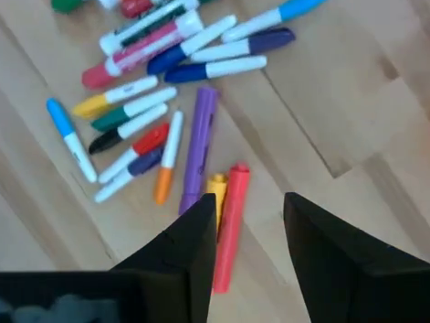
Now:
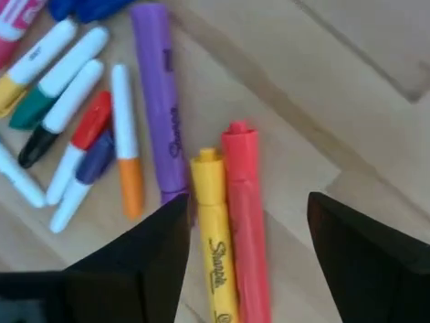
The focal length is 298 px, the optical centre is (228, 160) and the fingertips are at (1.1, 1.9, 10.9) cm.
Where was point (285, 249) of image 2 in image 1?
[247, 244]
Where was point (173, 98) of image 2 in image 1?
[207, 141]
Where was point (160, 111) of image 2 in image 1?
[199, 147]
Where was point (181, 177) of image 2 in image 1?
[199, 186]
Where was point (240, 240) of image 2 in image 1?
[224, 232]
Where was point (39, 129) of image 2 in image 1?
[113, 133]
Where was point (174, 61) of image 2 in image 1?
[213, 120]
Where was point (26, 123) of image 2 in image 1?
[104, 127]
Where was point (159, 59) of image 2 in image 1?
[207, 119]
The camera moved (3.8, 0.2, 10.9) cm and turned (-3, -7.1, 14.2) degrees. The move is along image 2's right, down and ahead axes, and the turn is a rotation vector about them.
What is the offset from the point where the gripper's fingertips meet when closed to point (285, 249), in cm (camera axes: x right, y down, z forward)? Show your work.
Match in image 1: (247, 244)
Lens distortion: small
Corrected for the turn = (247, 244) rotated by (3, 7.1, -14.2) degrees = (302, 217)
Disparity in y = 217 - 249 = -32 px
Pixels from centre = 217 - 160 = 57 px
Depth = (focal length × move down - pixels from centre × move ahead) / disparity = (298 × 0.2 - 57 × 10.9) / (-32) = (59.6 - 621.3) / (-32) = -561.7 / (-32) = 17.6 cm
Right of the camera = (x - centre x) × depth / focal length = (285 - 228) × 17.6 / 298 = 3.4 cm
Down from the camera = (y - centre y) × depth / focal length = (249 - 160) × 17.6 / 298 = 5.3 cm
Offset = (right, down, depth) - fingertips = (3.4, 5.3, 17.6) - (1.1, 1.9, 10.9) = (2.3, 3.4, 6.7) cm
Would closing now pinch that exact spot? no
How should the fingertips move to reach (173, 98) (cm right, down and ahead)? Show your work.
Match in image 1: (207, 141)
Lens distortion: small
Corrected for the turn = (207, 141) rotated by (3, 7.1, -14.2) degrees = (238, 127)
Disparity in x = 238 - 173 = 65 px
Pixels from centre = 238 - 228 = 10 px
Depth = (focal length × move right - pixels from centre × move ahead) / disparity = (298 × 3.8 - 10 × 10.9) / 65 = (1132.4 - 109) / 65 = 1023.4 / 65 = 15.7 cm
Right of the camera = (x - centre x) × depth / focal length = (173 - 228) × 15.7 / 298 = -2.9 cm
Down from the camera = (y - centre y) × depth / focal length = (98 - 160) × 15.7 / 298 = -3.3 cm
Offset = (right, down, depth) - fingertips = (-2.9, -3.3, 15.7) - (1.1, 1.9, 10.9) = (-4.0, -5.2, 4.8) cm
Would closing now pinch that exact spot? no
